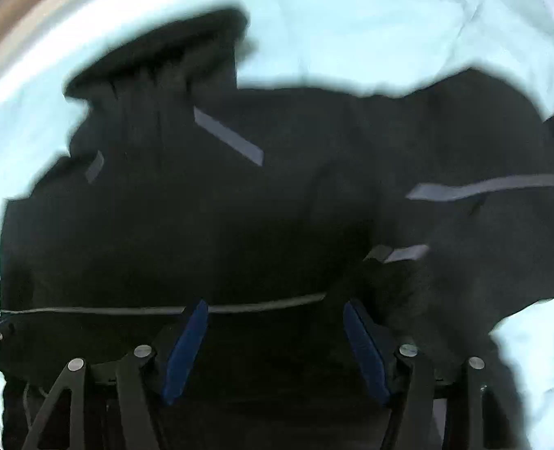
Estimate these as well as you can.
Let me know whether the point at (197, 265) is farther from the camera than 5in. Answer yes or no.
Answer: yes
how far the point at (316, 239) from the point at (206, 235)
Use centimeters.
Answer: 8.7cm
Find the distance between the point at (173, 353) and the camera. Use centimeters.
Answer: It's roughly 7.3cm from the lens.
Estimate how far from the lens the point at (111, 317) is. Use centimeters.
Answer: It's roughly 17.0cm from the lens.
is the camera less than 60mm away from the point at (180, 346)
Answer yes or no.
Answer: no
